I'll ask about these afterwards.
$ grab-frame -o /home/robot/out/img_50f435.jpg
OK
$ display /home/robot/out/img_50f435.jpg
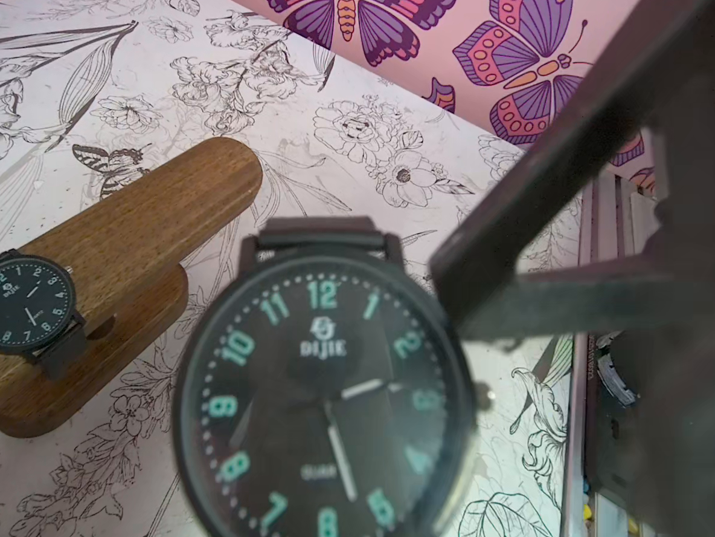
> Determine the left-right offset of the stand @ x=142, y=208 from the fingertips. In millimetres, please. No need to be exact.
left by 104 mm
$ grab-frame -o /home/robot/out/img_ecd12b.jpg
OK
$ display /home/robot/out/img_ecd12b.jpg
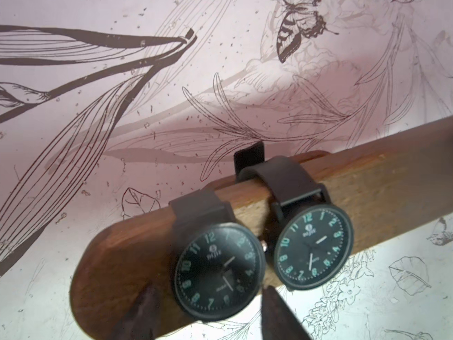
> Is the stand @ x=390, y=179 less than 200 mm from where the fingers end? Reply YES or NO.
YES
